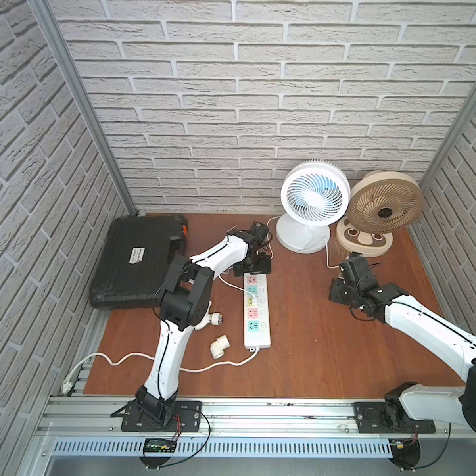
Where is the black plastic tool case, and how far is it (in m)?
(140, 258), 0.986 m
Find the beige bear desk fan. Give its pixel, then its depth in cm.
(381, 205), 92.3 cm
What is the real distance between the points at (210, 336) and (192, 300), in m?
0.367
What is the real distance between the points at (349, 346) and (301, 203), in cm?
47.2
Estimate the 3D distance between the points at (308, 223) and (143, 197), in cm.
70.2
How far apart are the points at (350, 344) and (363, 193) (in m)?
0.472
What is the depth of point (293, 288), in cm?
101.7
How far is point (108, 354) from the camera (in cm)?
85.6
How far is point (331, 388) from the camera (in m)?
0.804
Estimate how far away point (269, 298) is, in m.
0.974
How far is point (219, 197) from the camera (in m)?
1.211
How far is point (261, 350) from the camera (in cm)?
86.1
